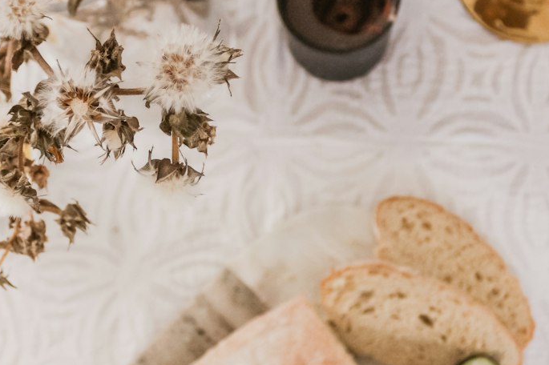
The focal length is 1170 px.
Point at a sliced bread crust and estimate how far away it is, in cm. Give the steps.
Pixel: (412, 320)
Endpoints: (320, 291), (520, 356)
Span in the image = sqrt((520 - 320)^2 + (356 - 291)^2) = 210 px
Real span ≈ 13.9 cm
Depth = focal length * real span / span in the image = 1170 * 13.9 / 210 = 77.4 cm
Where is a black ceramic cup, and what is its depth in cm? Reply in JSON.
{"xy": [337, 5], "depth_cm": 78.6}
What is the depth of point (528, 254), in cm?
80.5
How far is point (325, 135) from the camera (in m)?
0.810
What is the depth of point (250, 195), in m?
0.811
